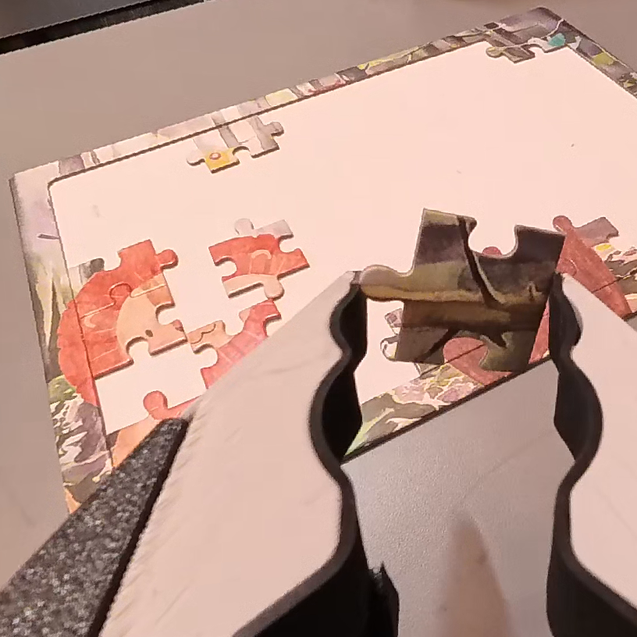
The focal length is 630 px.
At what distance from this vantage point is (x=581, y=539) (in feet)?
0.221

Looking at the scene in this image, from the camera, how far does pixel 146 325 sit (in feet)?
0.864

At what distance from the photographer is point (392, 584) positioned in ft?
0.580

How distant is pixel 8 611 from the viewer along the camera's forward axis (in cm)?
7.4

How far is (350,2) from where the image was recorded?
406mm

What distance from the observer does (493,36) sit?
0.350 metres

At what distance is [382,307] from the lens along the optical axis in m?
0.243
